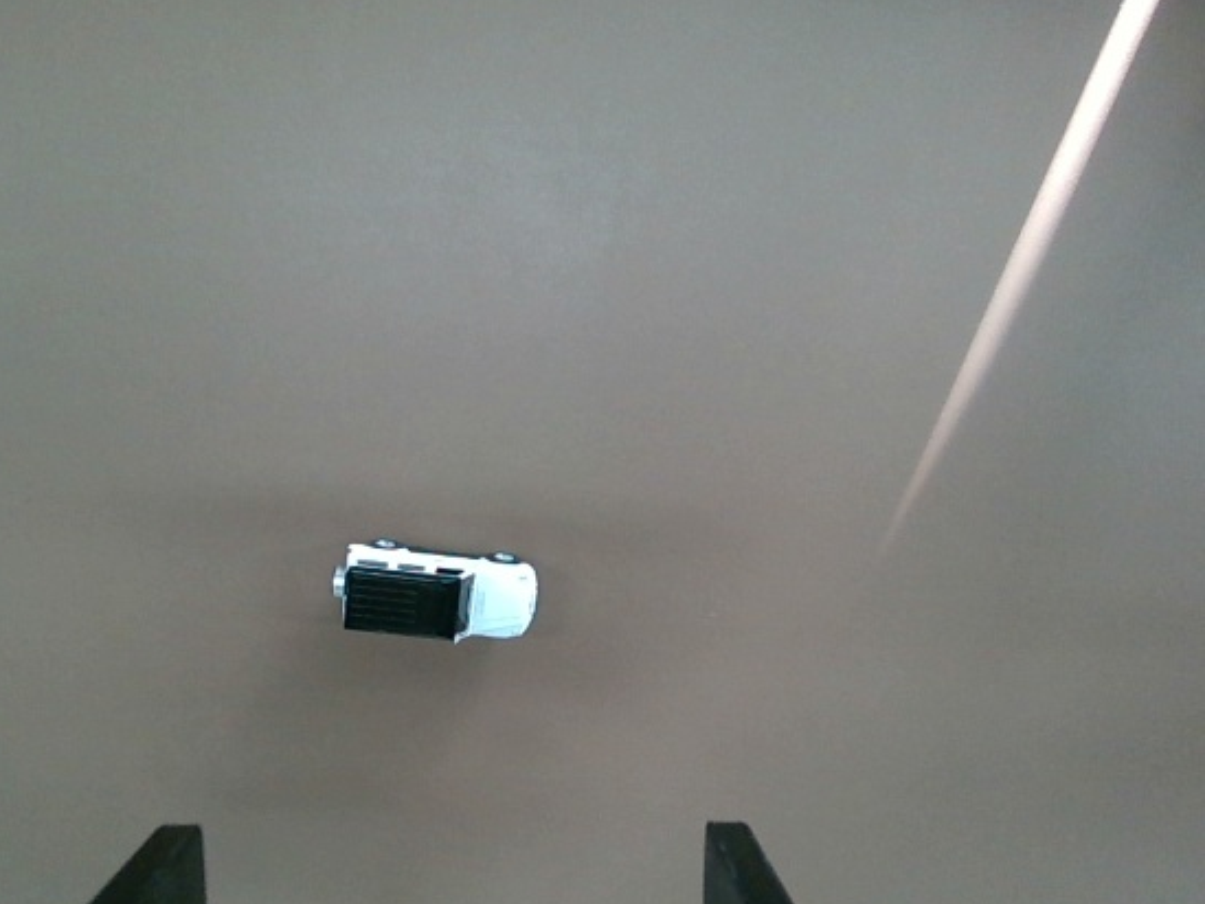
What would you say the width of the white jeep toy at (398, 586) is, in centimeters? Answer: 5.4 centimeters
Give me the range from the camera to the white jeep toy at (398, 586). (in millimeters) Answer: 535 millimeters
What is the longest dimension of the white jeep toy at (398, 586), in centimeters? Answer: 13.1 centimeters
